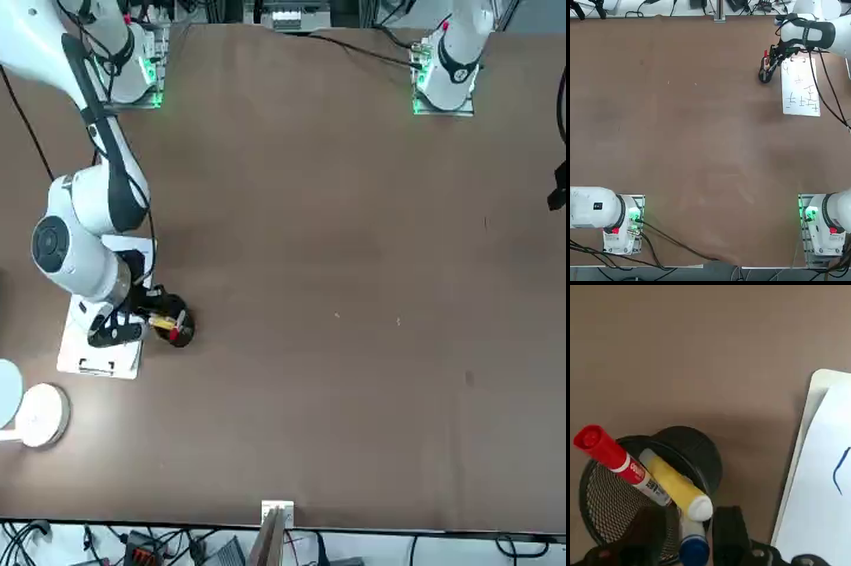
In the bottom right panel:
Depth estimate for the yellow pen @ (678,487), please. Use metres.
0.162 m
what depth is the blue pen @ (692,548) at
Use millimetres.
127 mm
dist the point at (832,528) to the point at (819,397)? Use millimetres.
123 mm
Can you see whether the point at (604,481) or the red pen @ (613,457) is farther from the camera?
the point at (604,481)
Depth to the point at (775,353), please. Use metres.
0.239 m
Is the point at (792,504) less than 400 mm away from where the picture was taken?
yep
